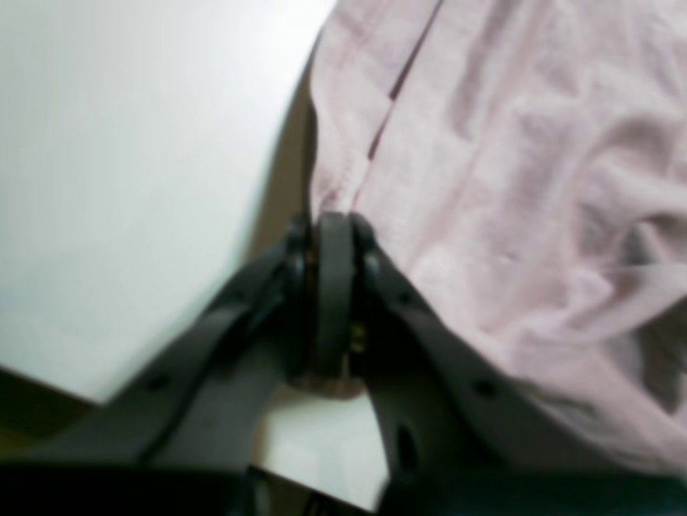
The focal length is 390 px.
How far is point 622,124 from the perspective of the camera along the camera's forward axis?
198mm

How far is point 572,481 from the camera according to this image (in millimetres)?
40

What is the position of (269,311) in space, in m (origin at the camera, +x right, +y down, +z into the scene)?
(-0.016, 0.012, 0.084)

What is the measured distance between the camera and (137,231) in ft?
0.431

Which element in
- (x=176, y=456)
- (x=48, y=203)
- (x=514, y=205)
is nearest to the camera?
(x=176, y=456)

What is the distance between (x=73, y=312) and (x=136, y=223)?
37 mm

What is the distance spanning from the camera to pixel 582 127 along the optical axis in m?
0.192

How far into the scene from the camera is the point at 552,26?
19.2cm

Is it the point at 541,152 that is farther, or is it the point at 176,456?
the point at 541,152

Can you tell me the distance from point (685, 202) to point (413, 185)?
0.504 ft

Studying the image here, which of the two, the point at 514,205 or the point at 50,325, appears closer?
the point at 50,325

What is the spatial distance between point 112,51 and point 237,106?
43 mm

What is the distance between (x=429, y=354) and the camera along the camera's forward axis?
70mm

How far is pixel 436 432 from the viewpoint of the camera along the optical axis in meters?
0.067

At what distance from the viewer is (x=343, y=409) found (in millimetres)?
161

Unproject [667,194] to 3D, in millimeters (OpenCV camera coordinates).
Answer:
(164, -32, 206)

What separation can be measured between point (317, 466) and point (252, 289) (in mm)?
107

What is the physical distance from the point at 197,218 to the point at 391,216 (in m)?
0.073

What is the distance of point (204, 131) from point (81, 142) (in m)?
0.040

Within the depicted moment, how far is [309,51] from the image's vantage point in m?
0.148

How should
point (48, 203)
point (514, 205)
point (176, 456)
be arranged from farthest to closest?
point (514, 205) > point (48, 203) > point (176, 456)

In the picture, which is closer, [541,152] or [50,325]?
[50,325]

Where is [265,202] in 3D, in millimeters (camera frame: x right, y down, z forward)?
(-30, -21, 145)
